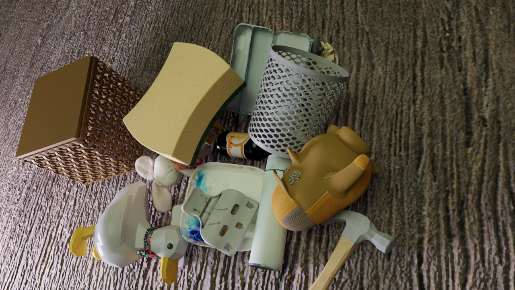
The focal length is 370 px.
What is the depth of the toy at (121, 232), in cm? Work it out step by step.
Edge pixels: (71, 237), (178, 269)
True span parallel to the image plane ≈ 25.6 cm
Apparent span = √((178 - 71)² + (269 - 237)²) = 112 px
Depth = focal length · true span / apparent span = 370 · 25.6 / 112 = 84.6 cm
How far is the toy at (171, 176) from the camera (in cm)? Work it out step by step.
Edge pixels: (134, 166), (210, 151)
True span parallel to the image plane ≈ 19.0 cm
Apparent span = √((210 - 134)² + (166 - 151)²) = 77 px
Depth = focal length · true span / apparent span = 370 · 19.0 / 77 = 91.3 cm
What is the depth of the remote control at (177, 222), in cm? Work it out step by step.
Edge pixels: (175, 205), (180, 268)
True span parallel to the image plane ≈ 14.8 cm
Apparent span = √((180 - 175)² + (268 - 205)²) = 63 px
Depth = focal length · true span / apparent span = 370 · 14.8 / 63 = 86.9 cm
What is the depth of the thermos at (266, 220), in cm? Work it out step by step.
Edge pixels: (284, 158), (264, 269)
True span parallel to the image plane ≈ 22.9 cm
Apparent span = √((284 - 264)² + (269 - 158)²) = 113 px
Depth = focal length · true span / apparent span = 370 · 22.9 / 113 = 75.0 cm
